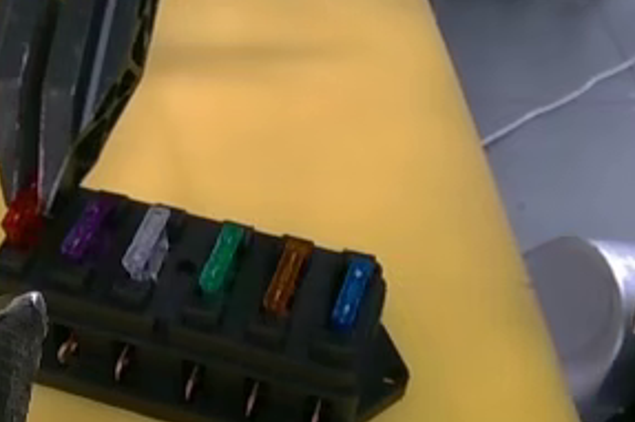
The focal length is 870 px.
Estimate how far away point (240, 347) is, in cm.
19.0
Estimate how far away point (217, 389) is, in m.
0.199
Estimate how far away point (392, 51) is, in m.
0.314
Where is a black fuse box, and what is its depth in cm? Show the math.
Location: (286, 385)
Opposite edges: (170, 420), (220, 221)
Apparent size = √((220 - 170)² + (420 - 221)²) = 205 px
Real size ≈ 4.8 cm
Depth = focal length · real size / apparent size = 870 · 4.8 / 205 = 20.4 cm
